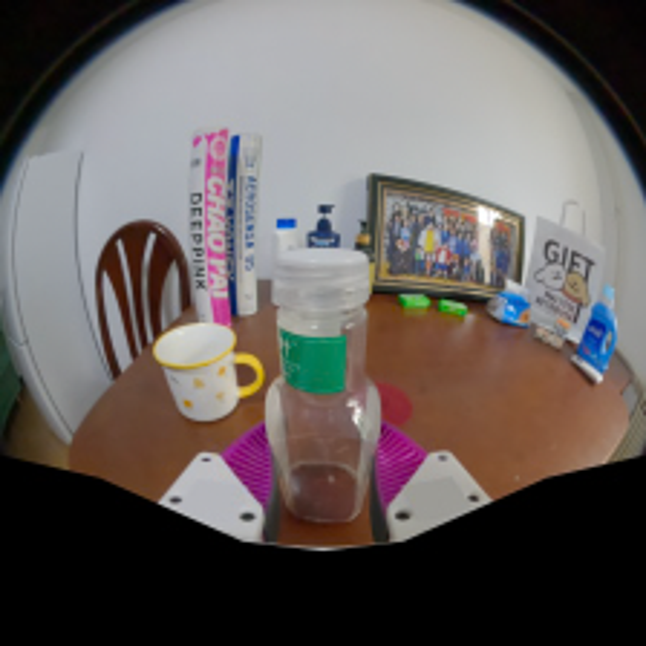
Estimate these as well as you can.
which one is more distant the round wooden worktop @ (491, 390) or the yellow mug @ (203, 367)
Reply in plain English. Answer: the round wooden worktop
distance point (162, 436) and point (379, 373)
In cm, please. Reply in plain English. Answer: Somewhere around 31.8 cm.
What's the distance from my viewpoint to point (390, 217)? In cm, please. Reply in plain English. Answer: Point (390, 217) sits about 65.8 cm away.
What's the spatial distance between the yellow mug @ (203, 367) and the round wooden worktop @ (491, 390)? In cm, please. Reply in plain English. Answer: The distance is about 41.3 cm.
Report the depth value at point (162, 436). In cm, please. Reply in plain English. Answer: Looks like 22.5 cm.
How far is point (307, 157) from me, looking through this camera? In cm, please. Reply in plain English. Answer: 62.3 cm or so.
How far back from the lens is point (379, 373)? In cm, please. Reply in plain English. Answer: 37.8 cm.
